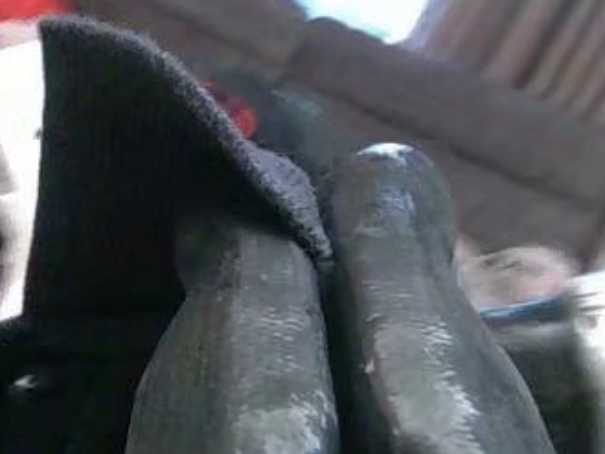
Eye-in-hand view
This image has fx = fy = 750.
Q1. How far is it from the spot at pixel x=572, y=335 over to the spot at pixel x=236, y=179 in mm? Return JSON.
A1. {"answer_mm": 198}

Q2. How far away does the spot at pixel x=572, y=335 sit from the point where this was shot in mm? Return JSON.
A2. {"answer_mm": 249}

Q3. Give the depth of the spot at pixel x=241, y=379 relative to the camera. In mm, please. Return JSON.
A3. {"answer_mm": 55}

Q4. Which sits closer to the camera, the spot at pixel x=359, y=296 or the spot at pixel x=39, y=201, in this frame? Return JSON.
A4. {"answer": "spot at pixel x=359, y=296"}

Q5. Range to the spot at pixel x=407, y=153 in mm? Return JSON.
A5. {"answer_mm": 89}

Q6. Depth to the spot at pixel x=236, y=179, please. In mm, please. Return JSON.
A6. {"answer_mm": 79}

Q7. From the camera, how far is the spot at pixel x=420, y=295 in mm? Return JSON.
A7. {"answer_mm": 64}

